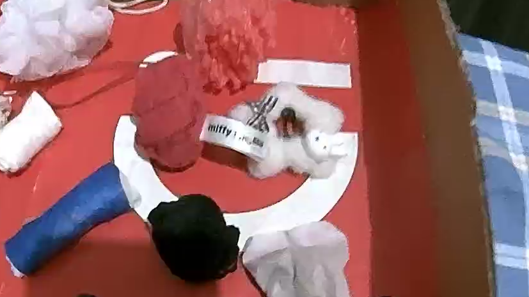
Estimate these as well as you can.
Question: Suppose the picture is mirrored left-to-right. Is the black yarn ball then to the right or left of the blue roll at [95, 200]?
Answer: left

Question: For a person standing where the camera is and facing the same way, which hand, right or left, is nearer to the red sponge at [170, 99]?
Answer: left

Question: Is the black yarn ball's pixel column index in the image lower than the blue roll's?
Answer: no

